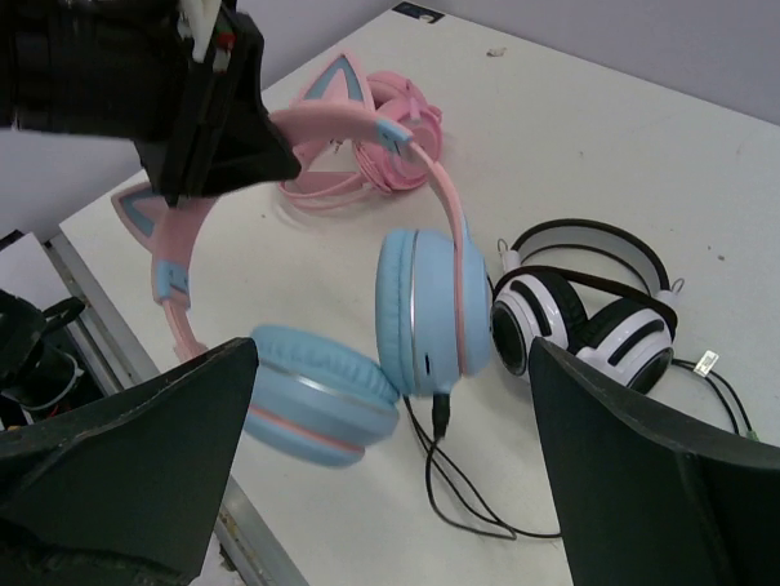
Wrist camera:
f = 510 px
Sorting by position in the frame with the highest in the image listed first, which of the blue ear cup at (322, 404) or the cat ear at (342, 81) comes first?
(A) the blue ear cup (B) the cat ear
B

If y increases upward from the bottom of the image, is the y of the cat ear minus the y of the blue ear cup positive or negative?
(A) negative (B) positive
B

